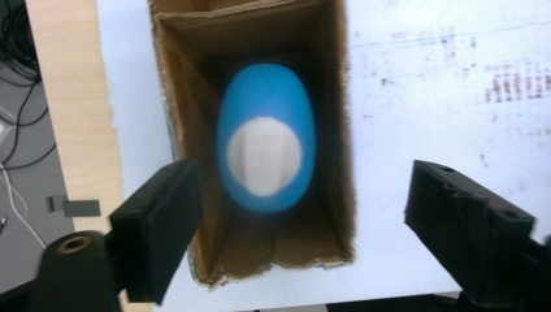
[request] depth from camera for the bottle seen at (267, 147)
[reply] 144 mm
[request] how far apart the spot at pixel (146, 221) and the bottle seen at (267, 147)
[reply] 85 mm
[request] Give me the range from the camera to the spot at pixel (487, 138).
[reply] 316 mm
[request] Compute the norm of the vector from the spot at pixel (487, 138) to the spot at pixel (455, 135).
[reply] 37 mm
